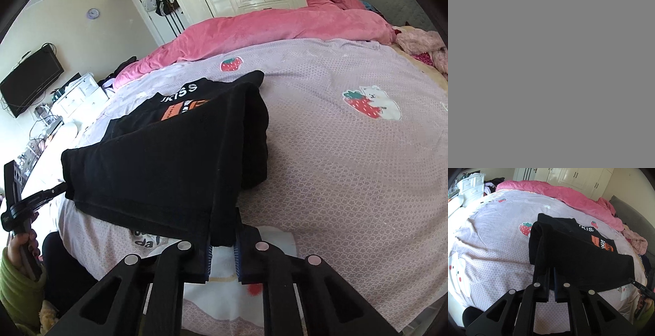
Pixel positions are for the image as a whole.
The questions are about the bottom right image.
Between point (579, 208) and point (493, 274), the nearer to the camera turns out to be point (493, 274).
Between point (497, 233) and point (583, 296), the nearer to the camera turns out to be point (583, 296).
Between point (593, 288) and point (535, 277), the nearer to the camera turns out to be point (535, 277).
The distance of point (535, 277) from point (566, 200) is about 60.7 centimeters.
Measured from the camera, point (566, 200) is 52.5 centimeters away.
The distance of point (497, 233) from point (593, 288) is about 28.7 centimeters.
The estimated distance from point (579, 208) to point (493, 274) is 61.5 centimeters.
